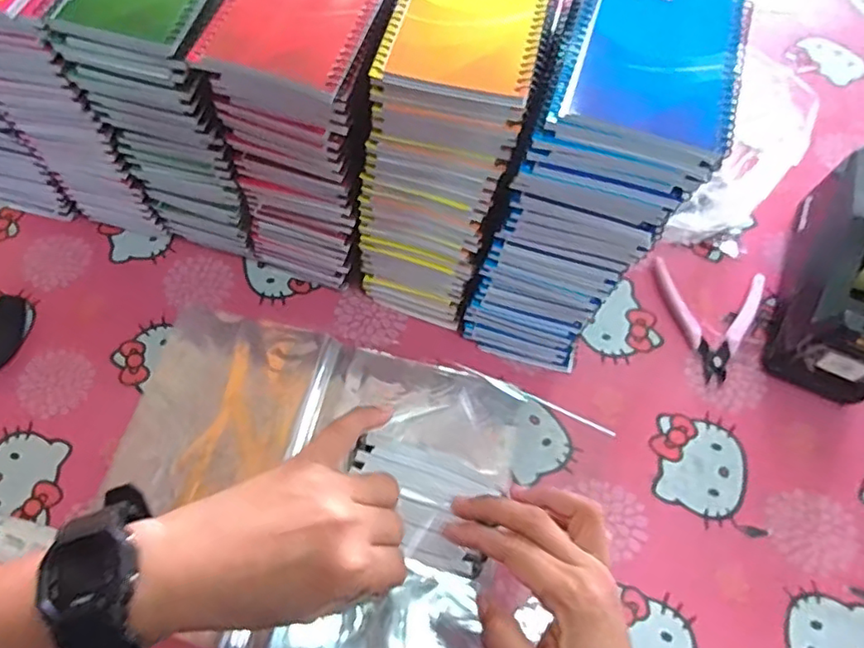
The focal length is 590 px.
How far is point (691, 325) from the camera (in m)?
0.54
